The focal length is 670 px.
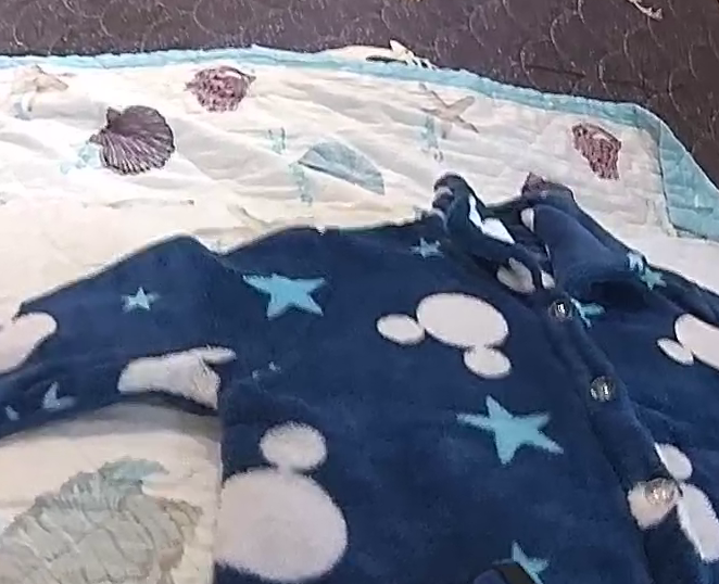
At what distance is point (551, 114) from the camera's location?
0.97 metres

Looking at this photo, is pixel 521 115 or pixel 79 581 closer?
pixel 79 581

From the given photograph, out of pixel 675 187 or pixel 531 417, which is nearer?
pixel 531 417

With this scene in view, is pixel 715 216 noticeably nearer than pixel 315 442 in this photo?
No

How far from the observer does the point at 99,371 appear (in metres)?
0.31

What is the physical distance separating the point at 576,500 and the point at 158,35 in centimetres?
91.4

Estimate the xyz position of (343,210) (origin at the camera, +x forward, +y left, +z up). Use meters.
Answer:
(0.729, 0.015, 0.089)

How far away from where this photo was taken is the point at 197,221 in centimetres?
54.1

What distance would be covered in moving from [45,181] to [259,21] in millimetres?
456

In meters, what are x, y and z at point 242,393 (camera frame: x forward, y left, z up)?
(0.306, 0.054, -0.047)

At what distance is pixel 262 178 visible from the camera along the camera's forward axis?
29.75 inches

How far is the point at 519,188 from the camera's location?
0.87m

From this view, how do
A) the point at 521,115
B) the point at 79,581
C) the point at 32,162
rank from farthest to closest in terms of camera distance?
1. the point at 521,115
2. the point at 32,162
3. the point at 79,581

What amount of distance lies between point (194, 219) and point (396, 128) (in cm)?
39.7

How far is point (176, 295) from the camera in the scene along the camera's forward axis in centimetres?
39.3

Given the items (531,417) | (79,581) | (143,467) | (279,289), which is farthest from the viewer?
(279,289)

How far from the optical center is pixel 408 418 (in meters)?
0.32

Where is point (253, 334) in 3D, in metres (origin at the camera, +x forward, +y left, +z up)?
(0.365, 0.058, -0.023)

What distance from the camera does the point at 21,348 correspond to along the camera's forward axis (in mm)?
358

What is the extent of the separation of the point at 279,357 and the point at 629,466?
19.1cm

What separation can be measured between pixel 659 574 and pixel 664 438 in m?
0.11

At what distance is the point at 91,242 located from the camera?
1.643 ft

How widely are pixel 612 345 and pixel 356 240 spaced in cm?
19.1
